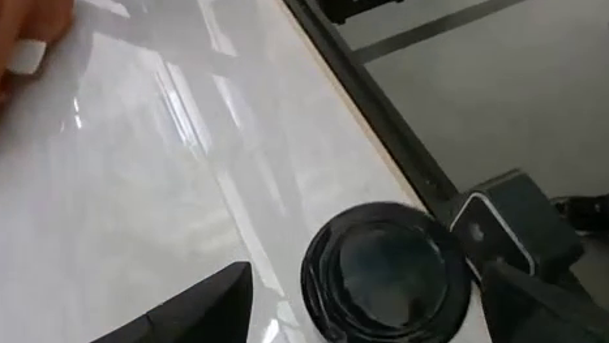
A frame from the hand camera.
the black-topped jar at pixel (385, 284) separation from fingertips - 5 millimeters
